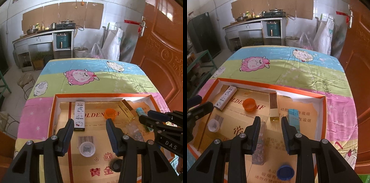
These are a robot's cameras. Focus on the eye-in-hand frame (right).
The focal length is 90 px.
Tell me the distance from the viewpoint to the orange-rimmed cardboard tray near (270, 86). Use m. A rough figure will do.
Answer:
That's 0.19 m.
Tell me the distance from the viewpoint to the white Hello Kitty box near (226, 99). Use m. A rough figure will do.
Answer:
That's 0.19 m.
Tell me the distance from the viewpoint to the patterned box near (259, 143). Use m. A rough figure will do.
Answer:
That's 0.12 m.
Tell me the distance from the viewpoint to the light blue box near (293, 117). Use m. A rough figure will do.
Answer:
That's 0.16 m.
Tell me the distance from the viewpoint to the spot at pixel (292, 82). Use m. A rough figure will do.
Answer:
That's 0.24 m.
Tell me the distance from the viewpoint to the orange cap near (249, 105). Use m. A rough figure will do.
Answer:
That's 0.19 m.
